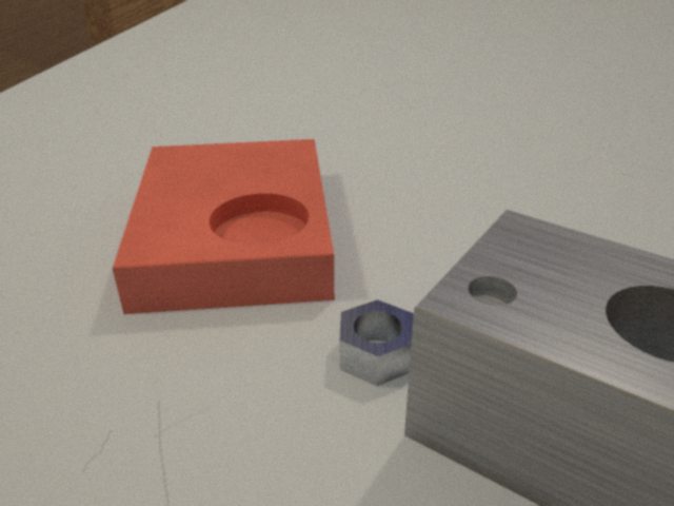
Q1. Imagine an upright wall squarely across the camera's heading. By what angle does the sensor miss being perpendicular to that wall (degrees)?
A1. 56 deg

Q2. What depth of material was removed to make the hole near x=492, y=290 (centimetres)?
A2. 0.5 centimetres

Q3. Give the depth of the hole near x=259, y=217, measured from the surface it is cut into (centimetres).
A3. 0.9 centimetres

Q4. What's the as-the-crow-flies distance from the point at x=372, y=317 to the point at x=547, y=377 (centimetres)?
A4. 8.2 centimetres

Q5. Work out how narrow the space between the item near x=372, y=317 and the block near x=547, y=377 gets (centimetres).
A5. 1.1 centimetres

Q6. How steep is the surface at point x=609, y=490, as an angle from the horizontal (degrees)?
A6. 90 deg

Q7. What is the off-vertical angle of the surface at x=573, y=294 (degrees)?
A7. 90 deg

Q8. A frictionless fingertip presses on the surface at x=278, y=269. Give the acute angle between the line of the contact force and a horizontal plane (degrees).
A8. 0 deg

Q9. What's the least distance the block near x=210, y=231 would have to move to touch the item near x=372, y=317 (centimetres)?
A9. 2.2 centimetres

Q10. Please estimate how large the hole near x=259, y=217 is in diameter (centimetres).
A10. 4.1 centimetres

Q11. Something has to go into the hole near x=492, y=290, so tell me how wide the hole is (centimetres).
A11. 1.3 centimetres

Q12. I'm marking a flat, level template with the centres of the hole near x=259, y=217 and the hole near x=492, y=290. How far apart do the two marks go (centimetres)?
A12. 11.4 centimetres

